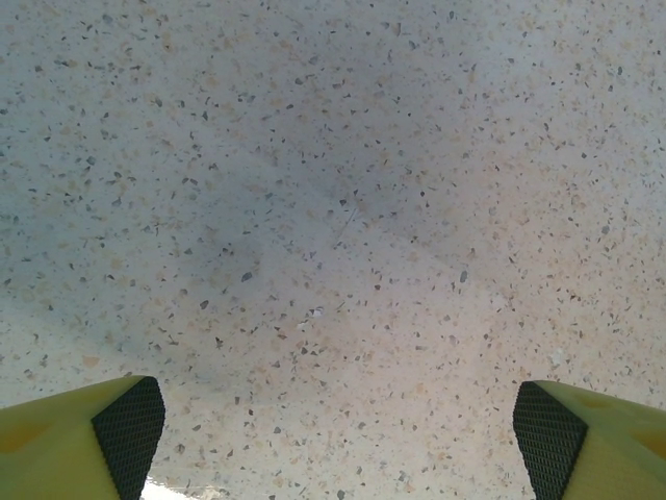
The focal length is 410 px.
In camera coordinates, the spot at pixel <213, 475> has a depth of 0.152 metres.
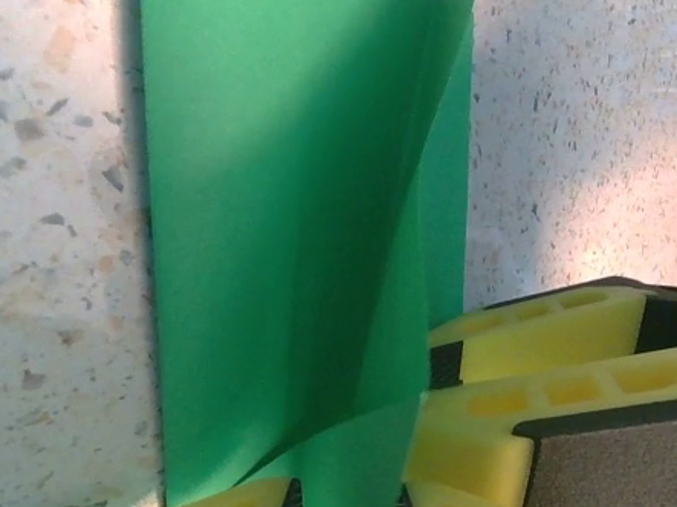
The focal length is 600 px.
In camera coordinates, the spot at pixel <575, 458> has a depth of 0.081 metres.
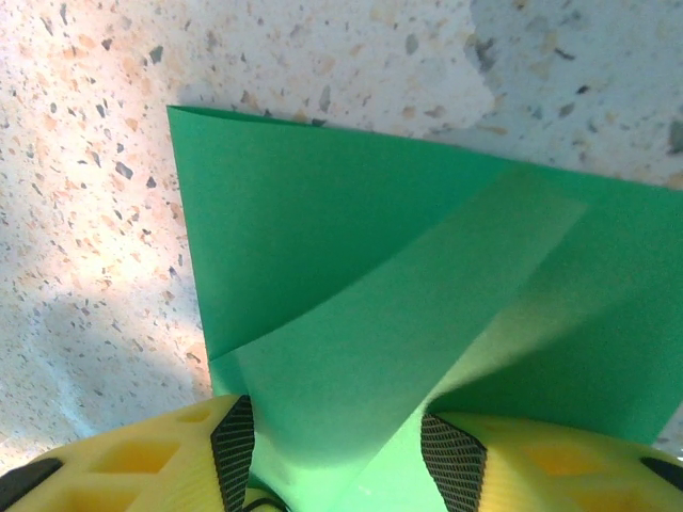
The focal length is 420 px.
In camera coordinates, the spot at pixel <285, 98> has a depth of 0.068 metres.
